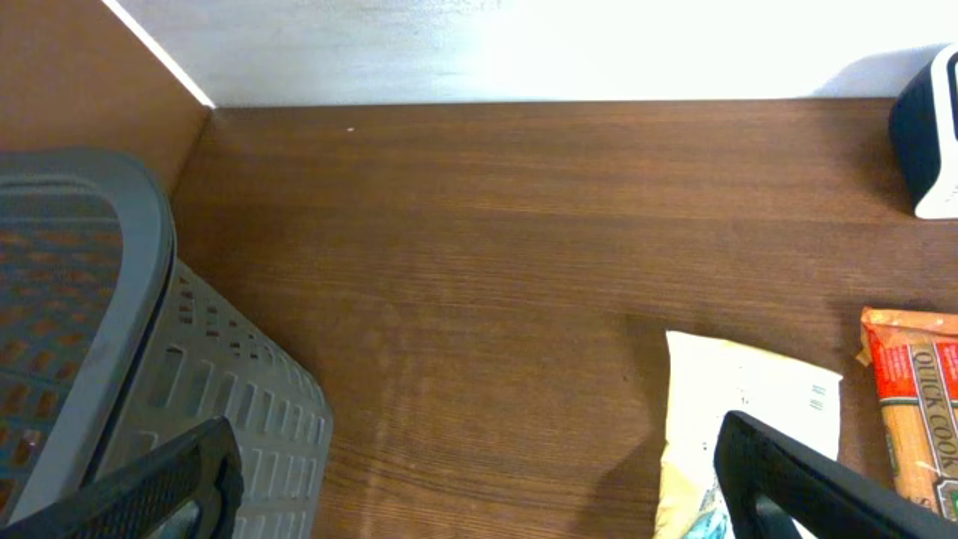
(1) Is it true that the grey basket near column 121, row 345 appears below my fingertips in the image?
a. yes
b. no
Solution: b. no
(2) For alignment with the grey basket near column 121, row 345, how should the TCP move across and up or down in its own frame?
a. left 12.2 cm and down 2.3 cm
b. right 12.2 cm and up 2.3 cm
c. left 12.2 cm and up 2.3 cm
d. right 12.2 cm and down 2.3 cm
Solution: a. left 12.2 cm and down 2.3 cm
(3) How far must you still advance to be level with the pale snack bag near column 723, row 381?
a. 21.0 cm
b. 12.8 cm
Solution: a. 21.0 cm
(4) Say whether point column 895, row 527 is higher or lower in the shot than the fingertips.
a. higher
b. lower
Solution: b. lower
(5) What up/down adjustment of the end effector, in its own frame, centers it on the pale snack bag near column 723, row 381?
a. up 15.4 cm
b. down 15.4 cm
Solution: b. down 15.4 cm
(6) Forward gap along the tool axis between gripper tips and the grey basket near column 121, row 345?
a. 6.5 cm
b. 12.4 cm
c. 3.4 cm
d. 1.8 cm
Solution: a. 6.5 cm
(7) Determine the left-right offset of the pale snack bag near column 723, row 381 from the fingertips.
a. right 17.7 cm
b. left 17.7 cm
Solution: a. right 17.7 cm
